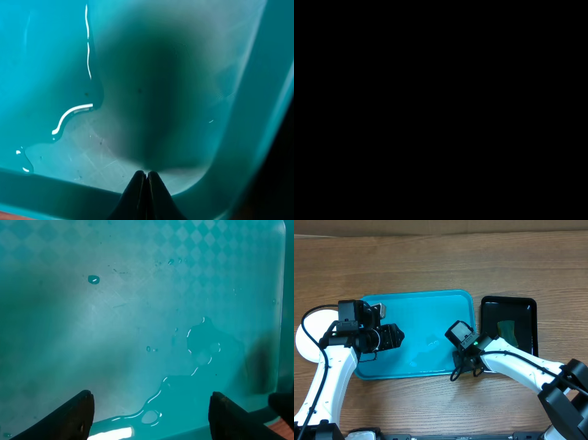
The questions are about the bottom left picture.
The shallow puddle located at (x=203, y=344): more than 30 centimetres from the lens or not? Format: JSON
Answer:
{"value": false}
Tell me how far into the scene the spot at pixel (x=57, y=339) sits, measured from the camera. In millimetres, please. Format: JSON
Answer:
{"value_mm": 167}
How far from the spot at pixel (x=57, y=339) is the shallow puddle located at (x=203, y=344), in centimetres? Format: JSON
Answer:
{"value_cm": 15}
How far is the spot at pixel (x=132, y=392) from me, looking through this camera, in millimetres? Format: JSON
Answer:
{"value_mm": 196}
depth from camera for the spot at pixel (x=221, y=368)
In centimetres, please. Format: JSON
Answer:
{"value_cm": 24}
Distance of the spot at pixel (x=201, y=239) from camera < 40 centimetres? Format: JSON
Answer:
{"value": true}
